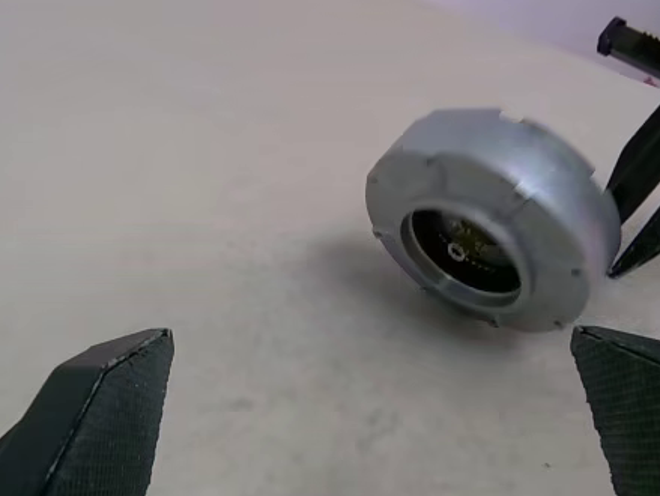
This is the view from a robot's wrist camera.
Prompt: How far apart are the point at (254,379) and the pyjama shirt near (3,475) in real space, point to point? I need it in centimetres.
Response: I'd need a view that shows the pyjama shirt, and this one doesn't.

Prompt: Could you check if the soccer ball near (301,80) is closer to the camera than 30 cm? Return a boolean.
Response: The camera can't see the soccer ball from here.

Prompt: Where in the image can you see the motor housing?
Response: (534,187)

